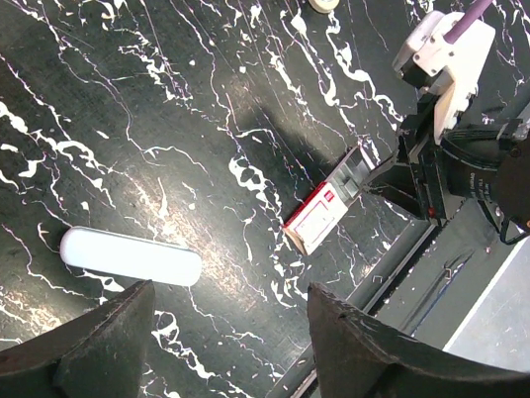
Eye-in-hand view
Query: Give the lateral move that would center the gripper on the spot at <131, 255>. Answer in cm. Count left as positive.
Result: +7.5
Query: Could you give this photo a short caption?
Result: A robot's-eye view of a dark, marble-patterned tabletop with a few small items and another robotic arm reaching in from the right.
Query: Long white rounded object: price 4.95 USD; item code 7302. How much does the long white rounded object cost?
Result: The long white rounded object costs 4.95 USD.
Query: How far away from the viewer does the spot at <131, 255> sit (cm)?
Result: 28.5
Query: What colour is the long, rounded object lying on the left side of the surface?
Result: White
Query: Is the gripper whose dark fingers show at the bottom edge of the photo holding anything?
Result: No, there is nothing between its two dark fingers.
